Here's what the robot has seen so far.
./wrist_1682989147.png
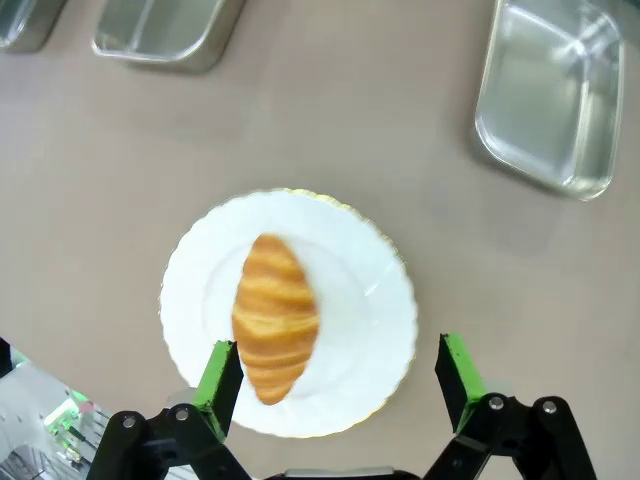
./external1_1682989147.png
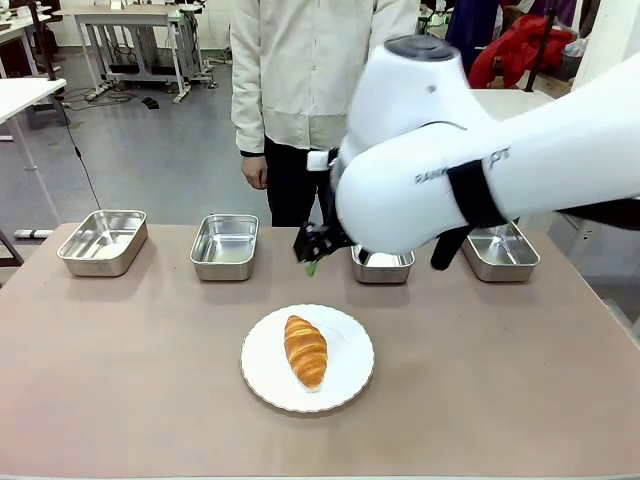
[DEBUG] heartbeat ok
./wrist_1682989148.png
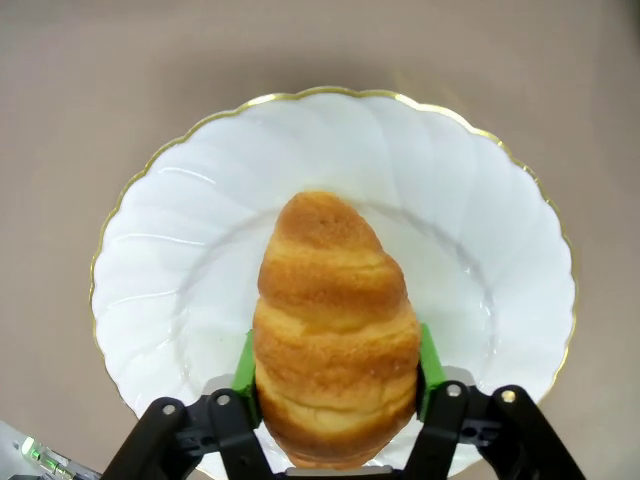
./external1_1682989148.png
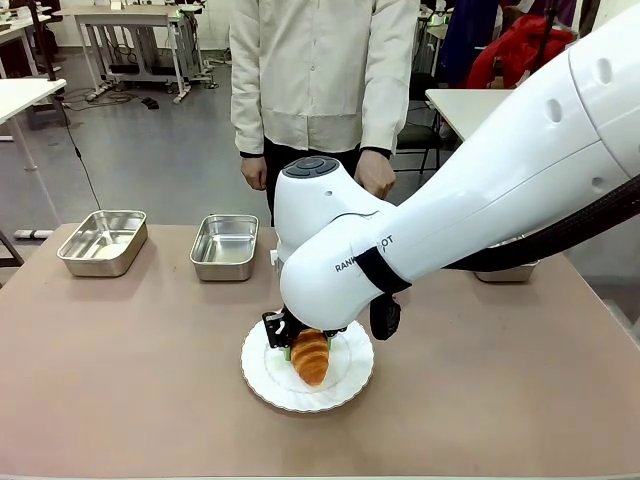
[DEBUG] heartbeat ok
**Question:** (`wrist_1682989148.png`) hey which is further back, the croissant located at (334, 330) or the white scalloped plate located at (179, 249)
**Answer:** The white scalloped plate

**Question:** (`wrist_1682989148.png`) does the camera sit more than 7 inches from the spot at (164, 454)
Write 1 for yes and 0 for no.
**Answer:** 0

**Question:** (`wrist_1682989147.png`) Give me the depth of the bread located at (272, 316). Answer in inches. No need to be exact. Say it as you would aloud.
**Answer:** Eleven inches

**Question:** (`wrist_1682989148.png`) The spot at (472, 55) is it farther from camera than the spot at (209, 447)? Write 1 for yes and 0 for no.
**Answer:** 1

